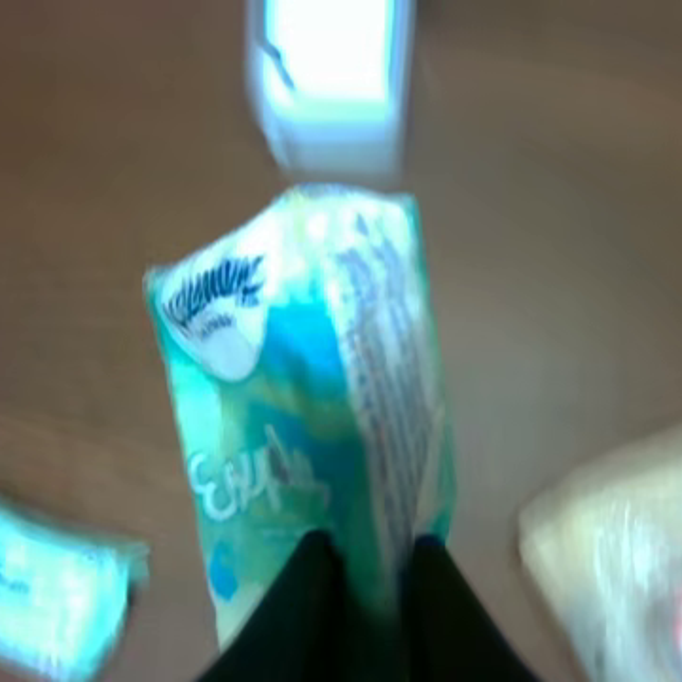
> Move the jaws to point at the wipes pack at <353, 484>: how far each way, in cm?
Left: 0.3 centimeters / up: 1.8 centimeters
